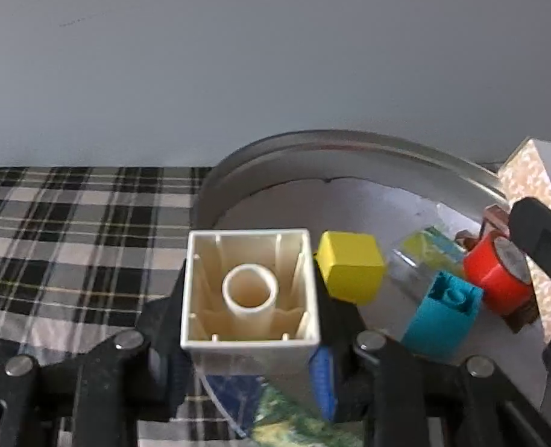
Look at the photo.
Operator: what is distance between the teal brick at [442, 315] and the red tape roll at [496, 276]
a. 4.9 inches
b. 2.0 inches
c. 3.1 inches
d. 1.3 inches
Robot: b
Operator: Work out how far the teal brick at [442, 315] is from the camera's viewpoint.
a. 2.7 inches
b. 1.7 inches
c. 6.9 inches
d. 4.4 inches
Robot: c
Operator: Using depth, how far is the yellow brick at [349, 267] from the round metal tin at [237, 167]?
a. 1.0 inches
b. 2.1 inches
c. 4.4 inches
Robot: c
